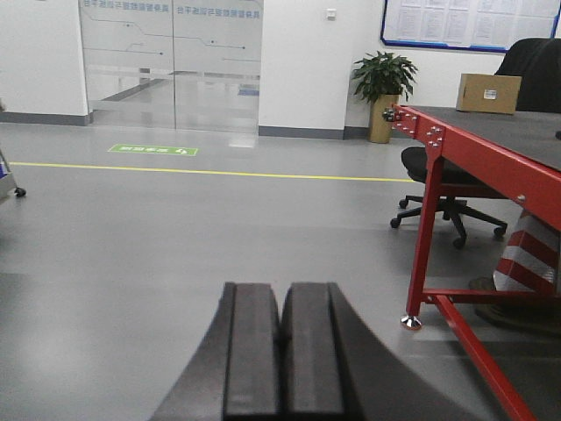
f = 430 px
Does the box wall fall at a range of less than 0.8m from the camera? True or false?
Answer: The camera can't see the box wall from here.
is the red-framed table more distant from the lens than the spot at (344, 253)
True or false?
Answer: False.
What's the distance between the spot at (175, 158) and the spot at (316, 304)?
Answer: 3.69m.
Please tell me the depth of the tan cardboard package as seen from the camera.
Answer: 1.73m.
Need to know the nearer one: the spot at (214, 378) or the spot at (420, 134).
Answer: The spot at (214, 378).
